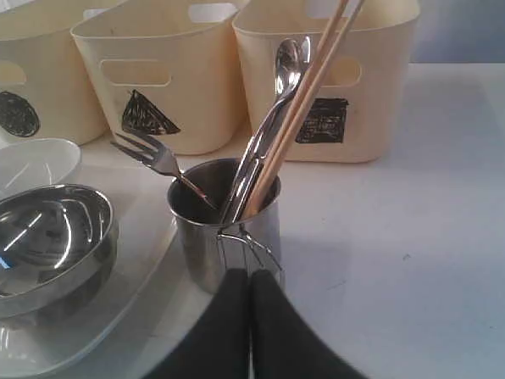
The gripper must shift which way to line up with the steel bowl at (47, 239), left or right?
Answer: It's left for the steel bowl at (47, 239).
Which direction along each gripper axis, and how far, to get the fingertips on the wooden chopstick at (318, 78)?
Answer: It's 50 mm to the right, 43 mm up and 191 mm forward in the gripper's frame.
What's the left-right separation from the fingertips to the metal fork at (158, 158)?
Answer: 54 mm to the left or so.
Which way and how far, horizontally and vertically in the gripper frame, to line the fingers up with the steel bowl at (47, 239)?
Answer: The in-plane displacement from the gripper axis to the steel bowl at (47, 239) amounts to 144 mm to the left and 70 mm down.
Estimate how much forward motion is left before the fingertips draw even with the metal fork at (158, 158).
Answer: 150 mm ahead.
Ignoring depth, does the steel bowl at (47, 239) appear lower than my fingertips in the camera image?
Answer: No.
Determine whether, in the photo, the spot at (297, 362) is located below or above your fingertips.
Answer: The spot at (297, 362) appears below the fingertips in the photo.
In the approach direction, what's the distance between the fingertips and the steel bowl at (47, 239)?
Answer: 175 mm more.
